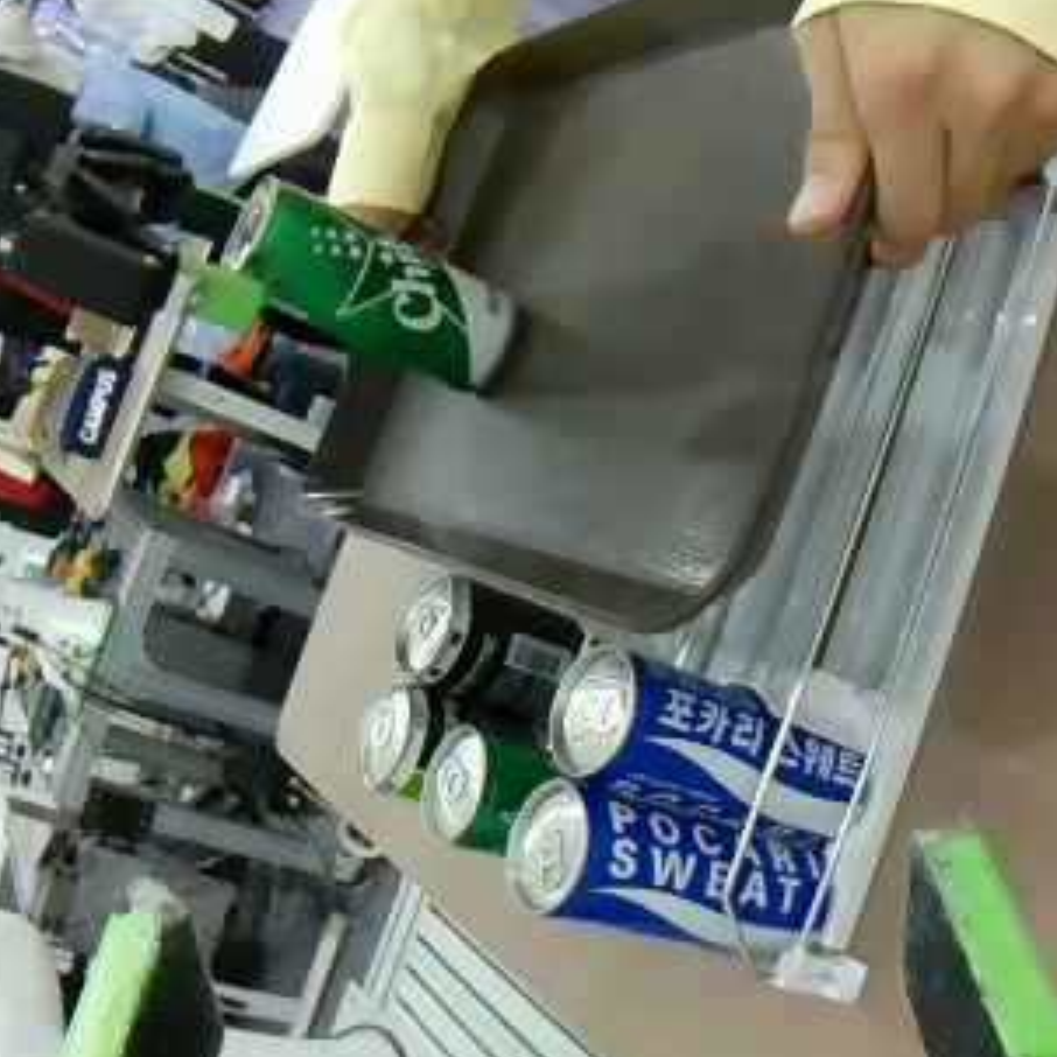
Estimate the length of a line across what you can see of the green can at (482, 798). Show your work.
True size ≈ 4.8 cm
Opposite edges: (467, 845), (502, 738)
Apparent size = √((502 − 467)² + (845 − 738)²) = 113 px
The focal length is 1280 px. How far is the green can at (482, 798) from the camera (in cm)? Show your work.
Distance = focal length × true size ÷ apparent size = 1280 × 4.8 ÷ 113 = 54.4 cm
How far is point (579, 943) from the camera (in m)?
0.67
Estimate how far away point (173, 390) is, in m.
2.36
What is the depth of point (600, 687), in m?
0.47
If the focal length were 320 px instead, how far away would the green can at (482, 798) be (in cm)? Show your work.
Distance = focal length × true size ÷ apparent size = 320 × 4.8 ÷ 113 = 13.6 cm
